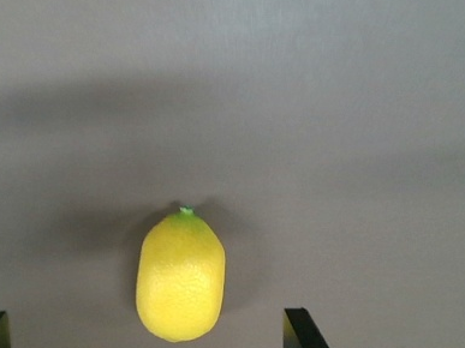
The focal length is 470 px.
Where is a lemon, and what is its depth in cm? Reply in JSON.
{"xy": [182, 265], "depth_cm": 29.4}
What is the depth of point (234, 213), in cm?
34.0
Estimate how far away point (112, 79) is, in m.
0.323
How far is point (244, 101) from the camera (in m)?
0.324
